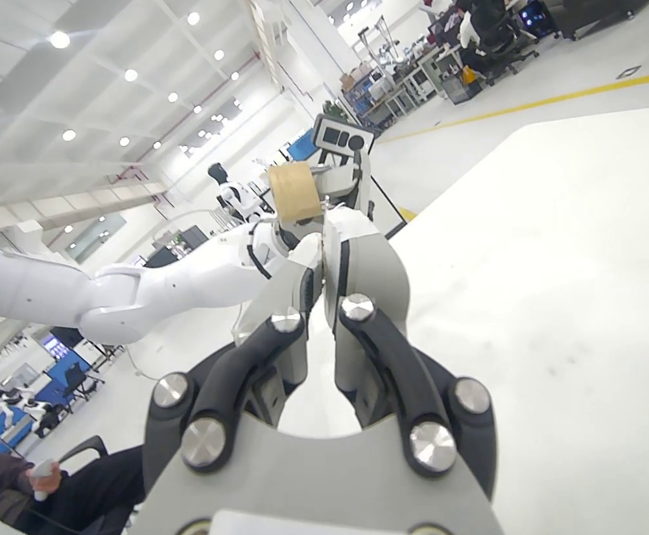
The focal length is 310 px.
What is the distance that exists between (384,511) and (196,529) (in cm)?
3.3

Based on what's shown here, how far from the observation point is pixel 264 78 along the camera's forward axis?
5980mm

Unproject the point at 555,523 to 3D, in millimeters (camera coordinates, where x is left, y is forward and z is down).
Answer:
(-133, 184, 148)

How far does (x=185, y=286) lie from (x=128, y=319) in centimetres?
11.2

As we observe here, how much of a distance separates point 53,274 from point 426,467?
56.3 cm

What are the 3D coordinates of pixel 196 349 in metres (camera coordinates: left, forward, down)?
(1.394, 3.423, 0.894)

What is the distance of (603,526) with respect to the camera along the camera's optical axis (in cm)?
16.6

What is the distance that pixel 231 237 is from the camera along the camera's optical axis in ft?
1.425

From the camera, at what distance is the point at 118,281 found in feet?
1.564

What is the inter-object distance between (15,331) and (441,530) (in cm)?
736.7

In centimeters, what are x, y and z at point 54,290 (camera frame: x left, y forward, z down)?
(39.9, 42.5, 3.6)

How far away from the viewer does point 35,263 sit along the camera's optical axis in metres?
0.418

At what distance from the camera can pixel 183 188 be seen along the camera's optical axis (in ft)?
21.033

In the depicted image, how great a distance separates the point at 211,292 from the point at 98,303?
0.620 feet

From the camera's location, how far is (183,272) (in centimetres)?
45.4

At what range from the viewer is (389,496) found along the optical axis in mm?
61

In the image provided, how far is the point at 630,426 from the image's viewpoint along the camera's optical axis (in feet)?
0.622
